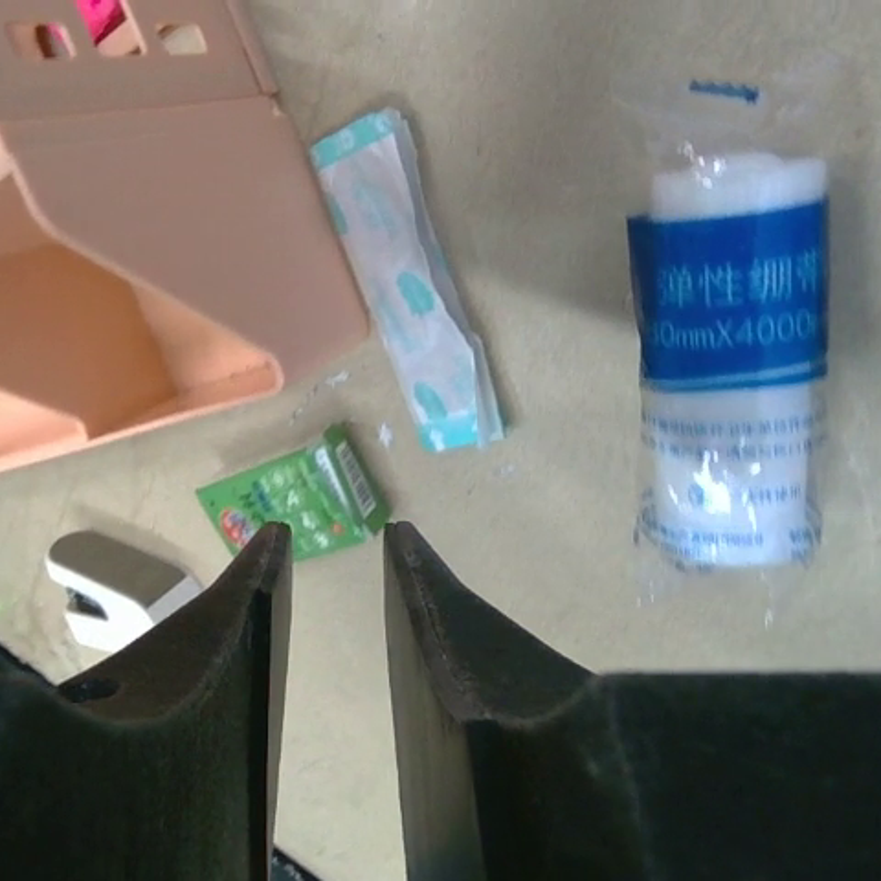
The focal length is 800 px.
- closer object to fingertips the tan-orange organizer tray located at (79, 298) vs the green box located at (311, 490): The green box.
